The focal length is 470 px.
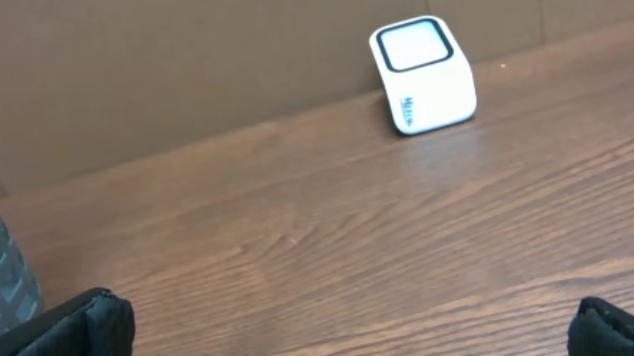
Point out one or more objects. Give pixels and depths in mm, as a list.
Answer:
- scanner [422,73]: 465 mm

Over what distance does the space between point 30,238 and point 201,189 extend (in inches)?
7.95

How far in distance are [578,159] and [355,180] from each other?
0.198 m

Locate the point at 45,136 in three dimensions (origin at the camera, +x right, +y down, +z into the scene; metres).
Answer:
(-0.373, -0.058, 0.659)

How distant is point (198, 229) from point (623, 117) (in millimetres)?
413

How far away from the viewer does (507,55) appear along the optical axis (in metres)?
0.594

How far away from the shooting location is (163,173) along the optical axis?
586 millimetres

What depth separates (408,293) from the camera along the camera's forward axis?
31.8 centimetres

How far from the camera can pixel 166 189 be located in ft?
1.805

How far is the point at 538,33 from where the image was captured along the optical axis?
59.2cm

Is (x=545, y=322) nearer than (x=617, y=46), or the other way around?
(x=545, y=322)

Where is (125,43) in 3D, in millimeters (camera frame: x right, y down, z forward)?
(-241, -170, 592)

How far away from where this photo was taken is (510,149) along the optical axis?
1.376 ft

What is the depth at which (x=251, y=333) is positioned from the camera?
0.330 meters

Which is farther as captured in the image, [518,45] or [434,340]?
[518,45]

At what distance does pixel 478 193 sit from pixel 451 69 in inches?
5.81

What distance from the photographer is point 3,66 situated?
1.988 ft
